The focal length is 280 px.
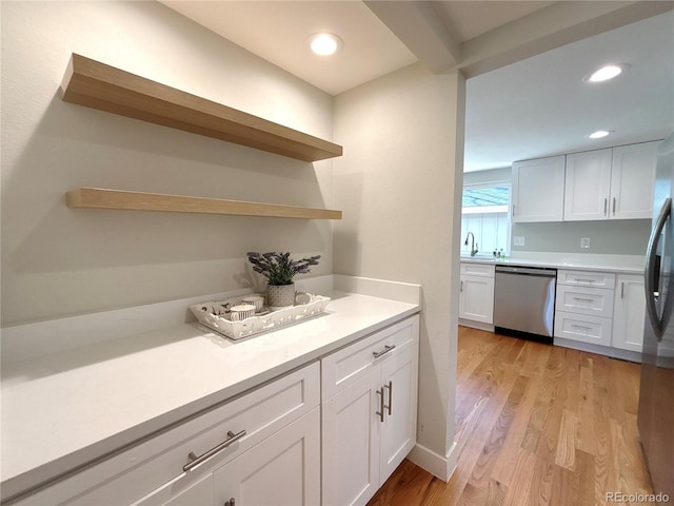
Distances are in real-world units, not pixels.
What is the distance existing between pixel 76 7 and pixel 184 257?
3.03 ft

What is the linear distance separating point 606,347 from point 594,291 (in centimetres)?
58

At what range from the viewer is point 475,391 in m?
2.22

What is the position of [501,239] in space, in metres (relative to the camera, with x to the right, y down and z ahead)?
(2.43, -0.19, 4.14)

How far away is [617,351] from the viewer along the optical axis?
279 centimetres

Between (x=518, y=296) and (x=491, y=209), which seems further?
(x=491, y=209)

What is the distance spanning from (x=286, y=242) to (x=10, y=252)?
1050 mm

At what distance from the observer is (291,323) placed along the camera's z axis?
120cm

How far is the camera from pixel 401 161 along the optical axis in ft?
5.10

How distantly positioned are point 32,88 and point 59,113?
0.09 m

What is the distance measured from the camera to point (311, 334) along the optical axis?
1066 mm

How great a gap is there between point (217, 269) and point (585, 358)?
3.50 meters

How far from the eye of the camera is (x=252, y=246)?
146cm

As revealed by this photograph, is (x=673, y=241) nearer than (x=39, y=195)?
No

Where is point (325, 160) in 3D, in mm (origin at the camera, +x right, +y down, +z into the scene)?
(-73, -607, 1847)

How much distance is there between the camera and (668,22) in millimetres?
1254

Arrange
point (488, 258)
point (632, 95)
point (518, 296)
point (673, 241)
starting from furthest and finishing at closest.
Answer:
point (488, 258) → point (518, 296) → point (632, 95) → point (673, 241)

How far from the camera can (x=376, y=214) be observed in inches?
66.1

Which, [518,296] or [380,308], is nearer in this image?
[380,308]

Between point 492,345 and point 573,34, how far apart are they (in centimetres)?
287

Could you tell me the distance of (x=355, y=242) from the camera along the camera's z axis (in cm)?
179

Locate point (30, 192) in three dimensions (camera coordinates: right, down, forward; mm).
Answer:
(-972, -192, 887)

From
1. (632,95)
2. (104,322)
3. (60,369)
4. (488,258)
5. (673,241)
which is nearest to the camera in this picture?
(60,369)
